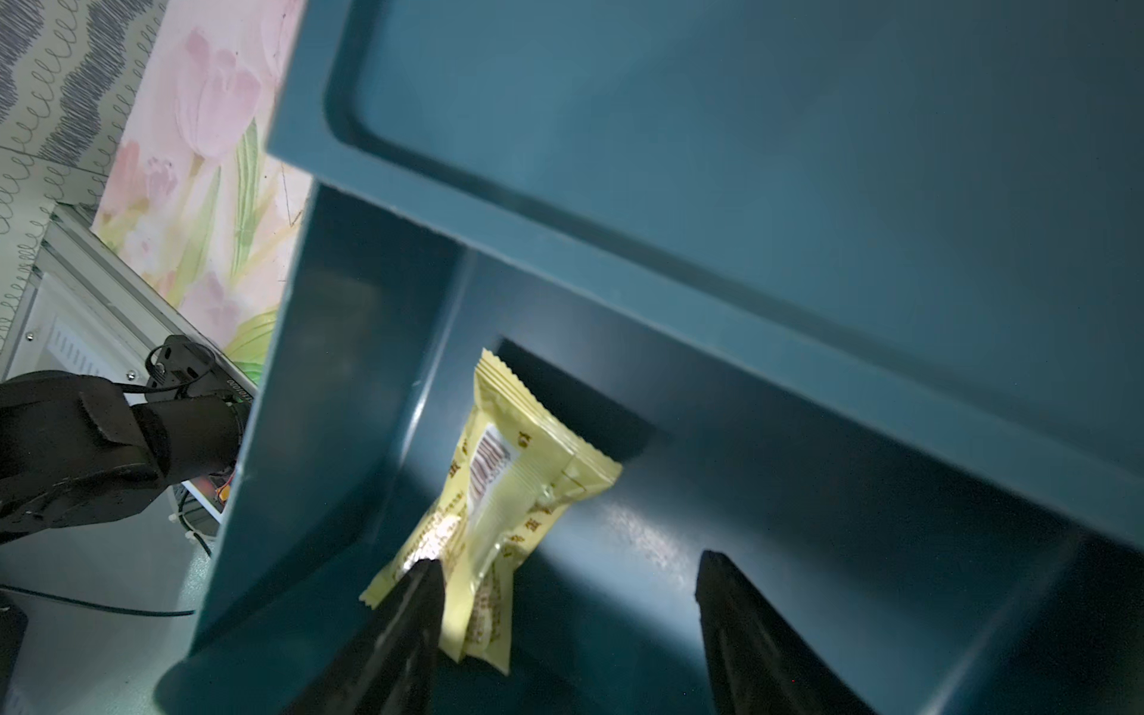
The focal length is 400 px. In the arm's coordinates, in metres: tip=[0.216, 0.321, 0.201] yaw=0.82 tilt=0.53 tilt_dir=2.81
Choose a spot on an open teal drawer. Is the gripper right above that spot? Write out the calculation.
Open teal drawer: at (322, 371)
Where the gripper would land: (593, 523)
Error right in the image ≈ -0.059 m
Error up in the image ≈ 0.046 m
Image right, in the arm's axes = (cos(yaw), sin(yaw)) = (cos(0.82), sin(0.82)) = (0.682, 0.731)
Image up, in the arm's axes = (-sin(yaw), cos(yaw)) = (-0.731, 0.682)
Move = error right · image right + error up · image up = -0.059 · (0.682, 0.731) + 0.046 · (-0.731, 0.682) = (-0.074, -0.012) m
Target = tip + move = (0.216, 0.321) + (-0.074, -0.012) = (0.142, 0.309) m
Distance to move = √((-0.074)² + (-0.012)²) = 0.075 m
Lined up (within 0.02 m)? 0.075 ≥ 0.02, so no
